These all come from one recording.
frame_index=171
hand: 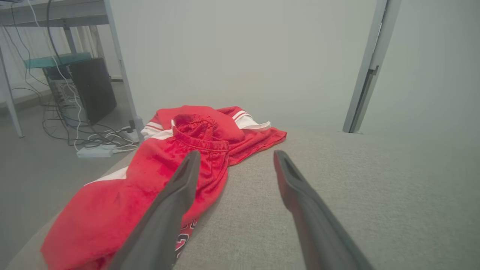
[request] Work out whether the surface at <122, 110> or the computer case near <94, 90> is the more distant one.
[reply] The surface at <122, 110>
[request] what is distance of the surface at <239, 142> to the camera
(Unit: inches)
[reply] 13.9 in
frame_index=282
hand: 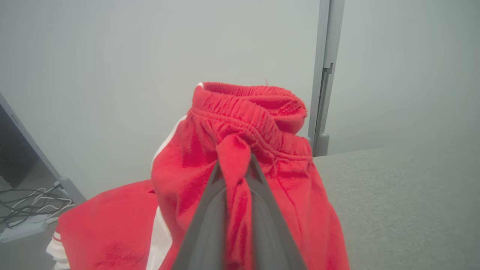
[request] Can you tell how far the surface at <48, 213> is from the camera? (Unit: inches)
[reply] 35.1 in
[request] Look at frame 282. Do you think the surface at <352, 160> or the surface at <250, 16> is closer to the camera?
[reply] The surface at <352, 160>
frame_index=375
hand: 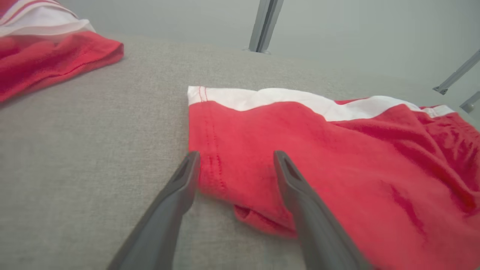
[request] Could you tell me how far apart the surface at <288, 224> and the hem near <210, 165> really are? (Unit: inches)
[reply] 2.3 in
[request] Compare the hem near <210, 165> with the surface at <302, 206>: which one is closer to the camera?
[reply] The surface at <302, 206>
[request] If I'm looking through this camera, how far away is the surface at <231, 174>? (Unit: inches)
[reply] 4.6 in
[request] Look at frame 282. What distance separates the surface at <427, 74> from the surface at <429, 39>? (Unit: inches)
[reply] 4.8 in
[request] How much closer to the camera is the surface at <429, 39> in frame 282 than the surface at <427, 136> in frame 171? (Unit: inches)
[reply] 5.7 in
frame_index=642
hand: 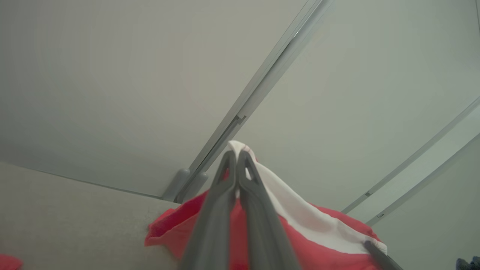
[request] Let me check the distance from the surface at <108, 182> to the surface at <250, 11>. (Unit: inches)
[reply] 24.4 in
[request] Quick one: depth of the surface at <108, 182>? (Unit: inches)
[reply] 22.0 in
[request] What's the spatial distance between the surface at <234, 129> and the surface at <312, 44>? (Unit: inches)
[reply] 12.5 in
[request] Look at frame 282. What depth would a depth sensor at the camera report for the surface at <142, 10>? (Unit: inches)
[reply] 17.9 in
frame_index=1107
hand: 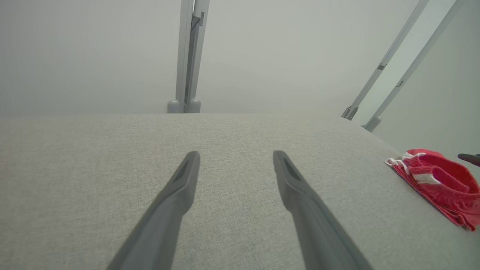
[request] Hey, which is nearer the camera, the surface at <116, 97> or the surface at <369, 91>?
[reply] The surface at <116, 97>
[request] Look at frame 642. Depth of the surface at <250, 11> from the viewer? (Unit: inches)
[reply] 15.9 in
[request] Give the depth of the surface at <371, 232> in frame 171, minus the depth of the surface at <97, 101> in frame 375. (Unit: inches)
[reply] 2.0 in
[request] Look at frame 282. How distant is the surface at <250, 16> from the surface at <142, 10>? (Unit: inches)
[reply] 10.9 in
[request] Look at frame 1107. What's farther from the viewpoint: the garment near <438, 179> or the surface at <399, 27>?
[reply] The surface at <399, 27>
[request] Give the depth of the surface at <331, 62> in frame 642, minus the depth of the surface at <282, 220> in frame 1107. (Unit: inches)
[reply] 13.2 in
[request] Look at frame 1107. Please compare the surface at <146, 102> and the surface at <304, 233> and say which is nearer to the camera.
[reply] The surface at <304, 233>
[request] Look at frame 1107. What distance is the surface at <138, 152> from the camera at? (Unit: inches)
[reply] 8.7 in
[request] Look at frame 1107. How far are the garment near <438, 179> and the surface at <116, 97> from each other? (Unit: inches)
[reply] 29.0 in
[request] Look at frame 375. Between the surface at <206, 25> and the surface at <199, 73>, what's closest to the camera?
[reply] The surface at <199, 73>
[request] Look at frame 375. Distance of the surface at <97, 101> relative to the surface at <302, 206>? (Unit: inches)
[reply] 7.2 in
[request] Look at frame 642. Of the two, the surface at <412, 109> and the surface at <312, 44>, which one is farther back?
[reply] The surface at <412, 109>
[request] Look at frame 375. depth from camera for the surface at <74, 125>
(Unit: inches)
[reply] 5.5 in
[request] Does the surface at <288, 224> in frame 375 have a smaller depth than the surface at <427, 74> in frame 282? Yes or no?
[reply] Yes
